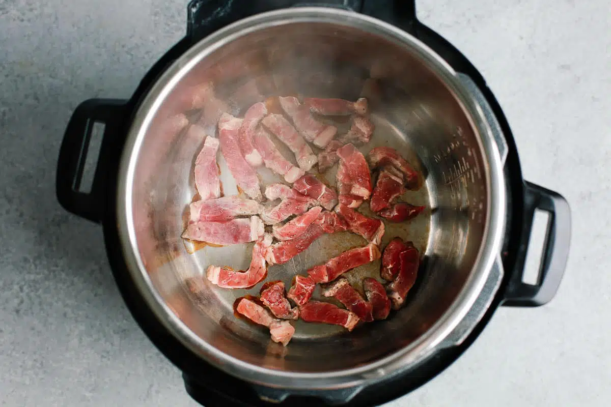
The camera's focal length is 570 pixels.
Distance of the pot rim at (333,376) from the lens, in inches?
I'd estimate 13.0 in.

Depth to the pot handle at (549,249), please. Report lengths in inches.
13.9 in or so.

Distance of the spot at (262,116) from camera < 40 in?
Yes.

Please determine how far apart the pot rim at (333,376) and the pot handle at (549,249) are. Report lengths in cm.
Somewhere around 15.5 cm.

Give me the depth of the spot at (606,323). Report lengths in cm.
It's roughly 45.5 cm from the lens.

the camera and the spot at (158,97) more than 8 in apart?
Yes.

